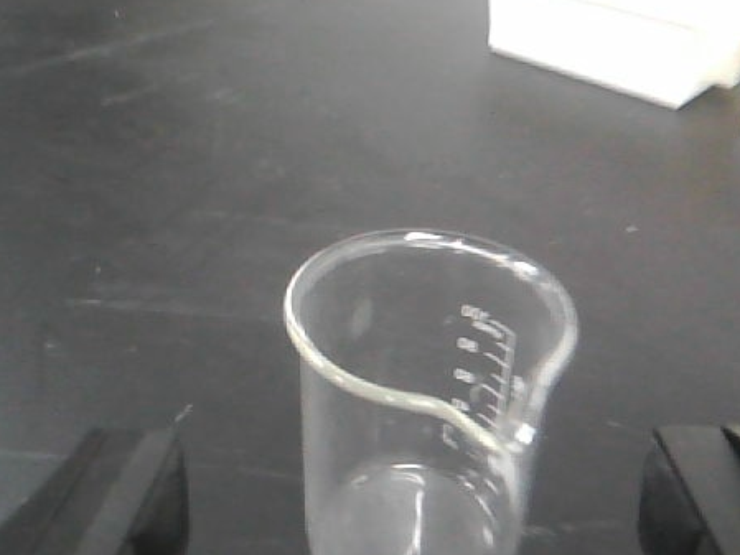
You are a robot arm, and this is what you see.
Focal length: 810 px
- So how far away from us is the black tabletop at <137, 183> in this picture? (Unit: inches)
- I'd say 13.7 in.
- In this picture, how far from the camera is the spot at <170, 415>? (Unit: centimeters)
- It's 23.7 cm away.
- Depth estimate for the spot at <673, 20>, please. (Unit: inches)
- It's 15.7 in away.
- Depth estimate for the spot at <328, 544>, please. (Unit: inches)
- I'd say 7.3 in.
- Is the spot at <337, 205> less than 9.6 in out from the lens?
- No.
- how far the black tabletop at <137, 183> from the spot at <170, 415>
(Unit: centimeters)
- The distance is about 14.3 cm.
